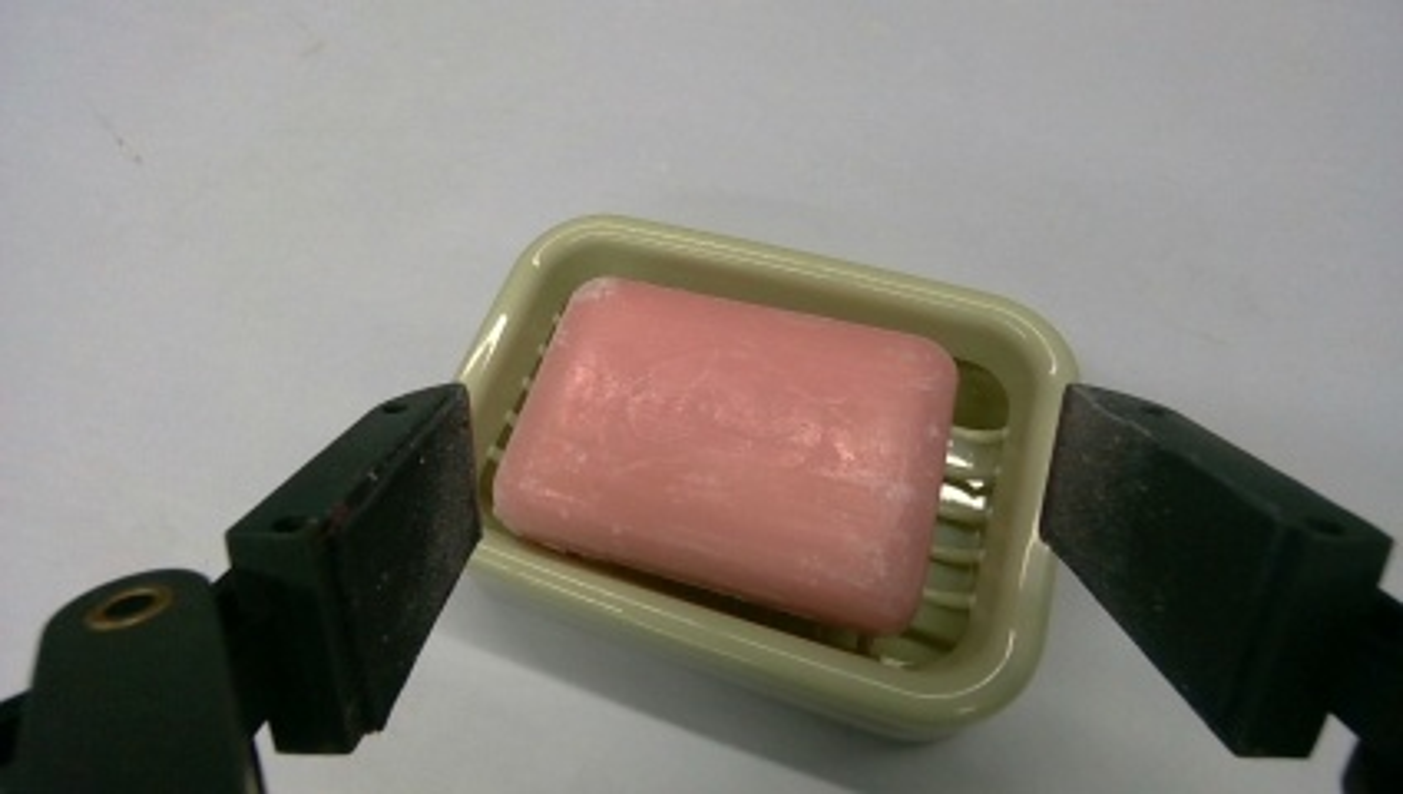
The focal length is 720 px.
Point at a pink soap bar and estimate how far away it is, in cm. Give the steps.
Location: (739, 448)
Edges: (521, 409), (939, 493)
Size in the image = sqrt((939 - 521)**2 + (493 - 409)**2) = 426 px
Actual size ~ 7.4 cm
Depth = focal length * actual size / size in the image = 720 * 7.4 / 426 = 12.5 cm
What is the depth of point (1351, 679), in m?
0.062
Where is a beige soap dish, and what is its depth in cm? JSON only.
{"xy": [779, 660], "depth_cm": 12.0}
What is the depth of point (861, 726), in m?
0.137
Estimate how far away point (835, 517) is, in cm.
11.6
